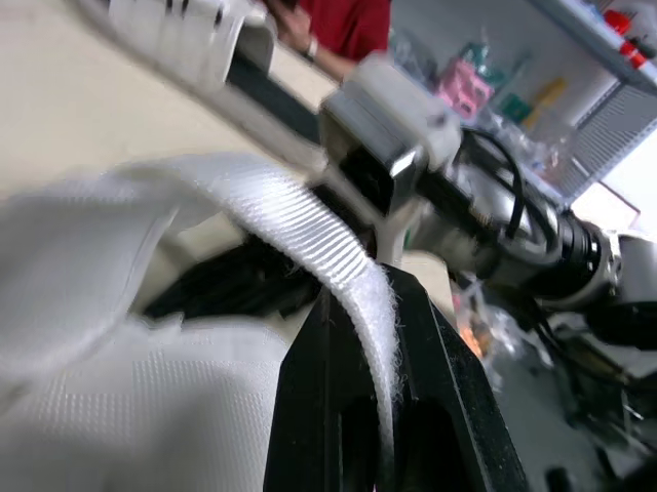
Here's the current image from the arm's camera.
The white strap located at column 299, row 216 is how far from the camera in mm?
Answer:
74
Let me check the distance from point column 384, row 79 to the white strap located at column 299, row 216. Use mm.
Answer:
86
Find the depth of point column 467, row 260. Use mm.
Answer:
251
